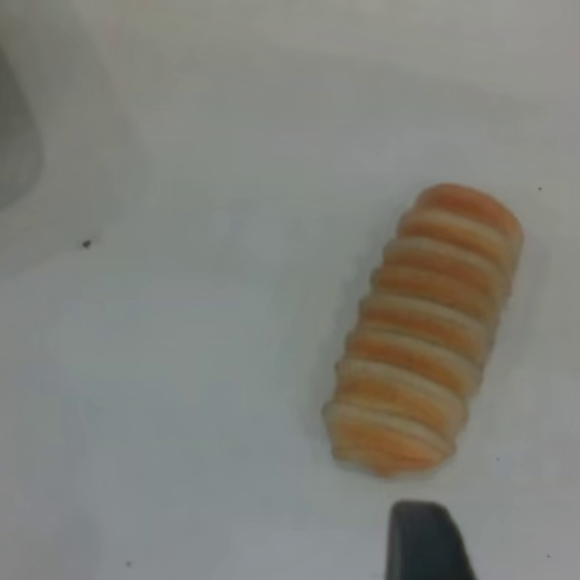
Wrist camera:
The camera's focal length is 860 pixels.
The bread measures 6 centimetres across.
In this image, the depth of the bread is roughly 39 centimetres.
Physically, the bread is about 14 centimetres in length.
